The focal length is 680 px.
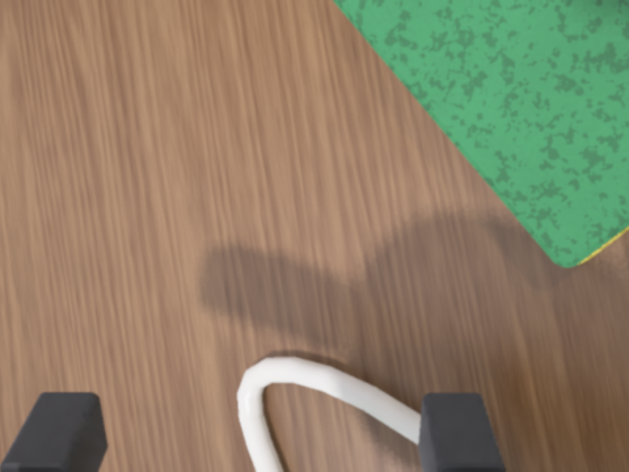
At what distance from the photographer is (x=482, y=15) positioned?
0.419 feet

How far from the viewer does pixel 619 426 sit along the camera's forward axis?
14.2 centimetres

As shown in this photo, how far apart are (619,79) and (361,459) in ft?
0.345

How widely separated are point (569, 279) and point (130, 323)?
0.402 ft

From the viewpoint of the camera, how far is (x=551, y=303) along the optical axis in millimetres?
148

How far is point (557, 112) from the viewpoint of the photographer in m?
0.122

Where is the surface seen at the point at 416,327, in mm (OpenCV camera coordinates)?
(24, 22, 161)

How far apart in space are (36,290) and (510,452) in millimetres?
151

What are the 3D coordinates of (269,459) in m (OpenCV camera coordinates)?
(-0.012, 0.057, 0.173)

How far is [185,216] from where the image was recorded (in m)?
0.191

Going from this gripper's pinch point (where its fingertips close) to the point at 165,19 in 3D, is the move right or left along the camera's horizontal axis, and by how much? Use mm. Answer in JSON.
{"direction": "left", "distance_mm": 33}

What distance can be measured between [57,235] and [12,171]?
1.13 inches

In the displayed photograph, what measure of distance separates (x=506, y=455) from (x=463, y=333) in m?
0.029

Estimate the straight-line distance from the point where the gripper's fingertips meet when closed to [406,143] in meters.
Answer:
0.074

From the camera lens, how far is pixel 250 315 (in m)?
0.181

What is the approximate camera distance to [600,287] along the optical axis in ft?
0.470

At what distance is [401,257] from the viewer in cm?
16.3

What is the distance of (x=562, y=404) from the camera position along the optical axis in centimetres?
14.7

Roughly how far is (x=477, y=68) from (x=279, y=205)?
6.8 centimetres

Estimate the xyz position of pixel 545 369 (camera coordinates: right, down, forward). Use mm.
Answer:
(51, 29, 148)

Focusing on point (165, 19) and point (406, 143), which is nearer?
point (406, 143)
